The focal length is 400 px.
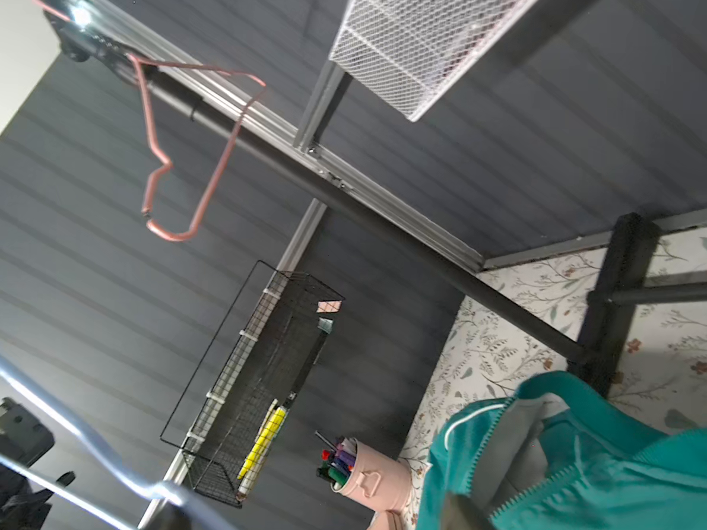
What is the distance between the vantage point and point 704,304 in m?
0.446

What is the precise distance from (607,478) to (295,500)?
0.661 m

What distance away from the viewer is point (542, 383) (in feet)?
1.266

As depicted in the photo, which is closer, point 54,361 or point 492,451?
point 492,451

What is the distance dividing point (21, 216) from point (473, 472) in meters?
0.812

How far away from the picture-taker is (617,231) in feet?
1.798

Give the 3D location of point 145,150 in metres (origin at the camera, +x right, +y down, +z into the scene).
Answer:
(-0.404, -0.205, 0.756)

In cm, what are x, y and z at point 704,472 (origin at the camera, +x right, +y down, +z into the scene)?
(19.3, 10.8, 23.1)

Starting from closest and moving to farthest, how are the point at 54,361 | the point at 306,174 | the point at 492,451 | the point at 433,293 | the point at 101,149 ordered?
the point at 492,451, the point at 306,174, the point at 54,361, the point at 101,149, the point at 433,293

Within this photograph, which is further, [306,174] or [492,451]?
[306,174]

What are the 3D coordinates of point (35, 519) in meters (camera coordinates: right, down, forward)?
(-0.337, 0.252, 0.384)

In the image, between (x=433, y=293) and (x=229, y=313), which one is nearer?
(x=229, y=313)

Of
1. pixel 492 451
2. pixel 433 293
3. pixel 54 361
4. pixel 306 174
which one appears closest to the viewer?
pixel 492 451

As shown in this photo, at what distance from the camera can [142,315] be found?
2.365 ft

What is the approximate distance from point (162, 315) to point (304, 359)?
0.296 meters

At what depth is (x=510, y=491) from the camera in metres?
0.347

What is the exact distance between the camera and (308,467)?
2.571ft

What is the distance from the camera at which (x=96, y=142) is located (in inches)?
28.71

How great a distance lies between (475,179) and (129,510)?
2.710ft

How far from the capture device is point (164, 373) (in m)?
0.722

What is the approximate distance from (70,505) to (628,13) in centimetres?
99.6

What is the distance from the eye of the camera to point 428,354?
2.922 feet

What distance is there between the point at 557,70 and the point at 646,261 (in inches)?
9.77
